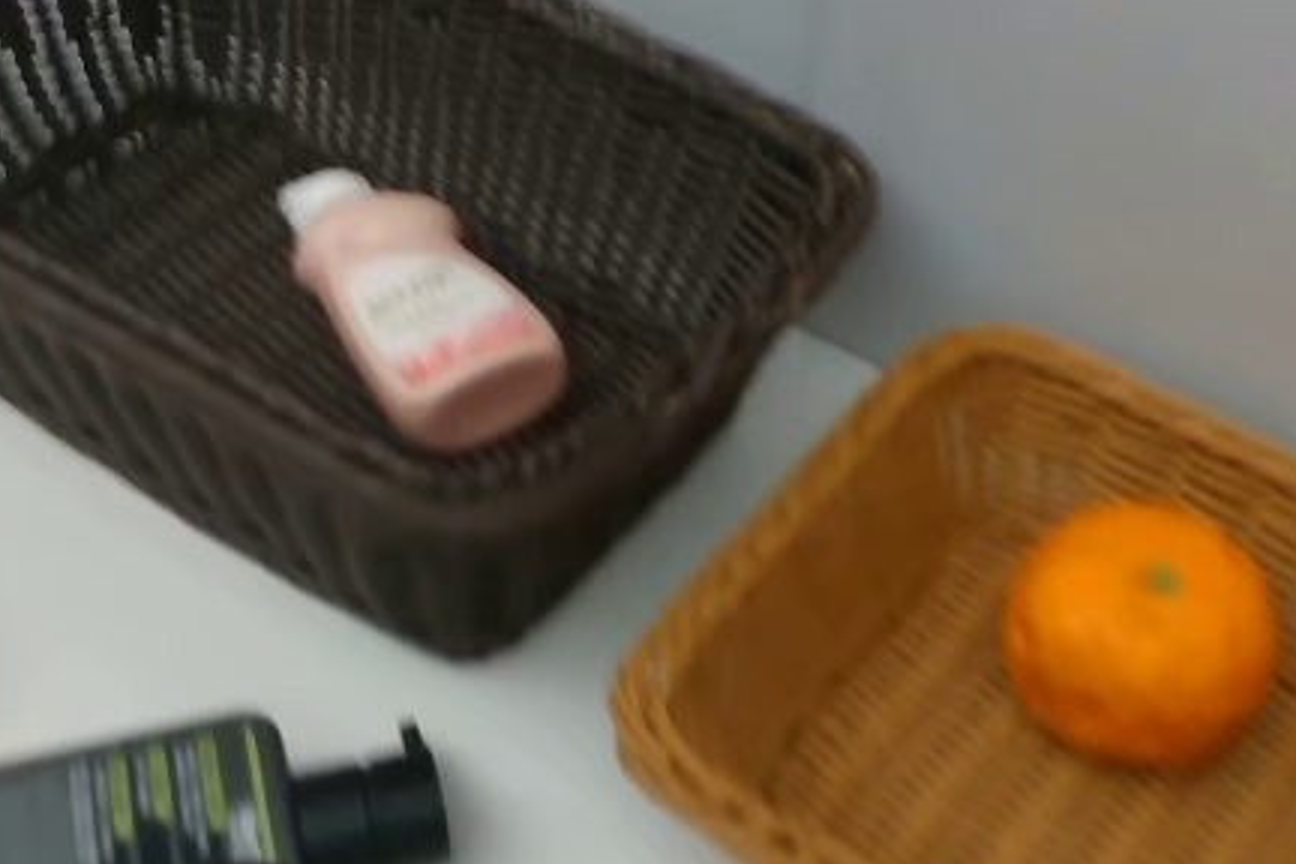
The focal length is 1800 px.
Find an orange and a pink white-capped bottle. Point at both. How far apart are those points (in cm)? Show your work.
Orange: at (1138, 628), depth ≈ 48.3 cm
Pink white-capped bottle: at (451, 346), depth ≈ 52.1 cm
Gap across the image ≈ 20.8 cm
Depth gap = 52.1 - 48.3 = 3.8 cm
Distance = sqrt(gap across the image^2 + depth gap^2) = sqrt(20.8^2 + 3.8^2) = 21.1 cm
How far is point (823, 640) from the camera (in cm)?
50.7
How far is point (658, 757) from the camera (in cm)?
42.2
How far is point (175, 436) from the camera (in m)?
0.469
